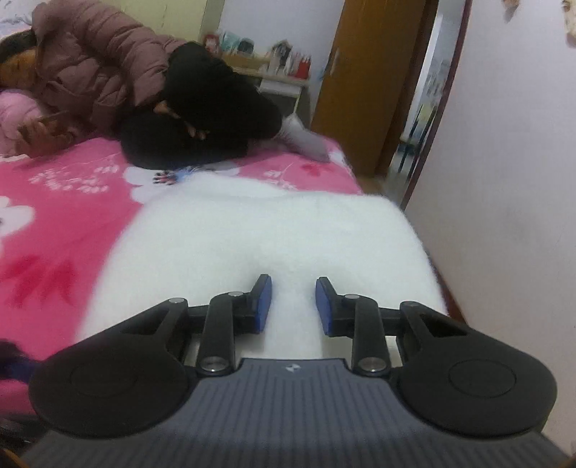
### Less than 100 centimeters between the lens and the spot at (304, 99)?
no

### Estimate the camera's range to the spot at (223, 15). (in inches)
65.9 inches

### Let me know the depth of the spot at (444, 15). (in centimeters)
182.2 centimeters

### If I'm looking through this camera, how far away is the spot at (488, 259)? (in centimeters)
87.1 centimeters

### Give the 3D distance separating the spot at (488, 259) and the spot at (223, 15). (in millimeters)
2425 millimeters

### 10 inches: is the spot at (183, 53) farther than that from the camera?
yes

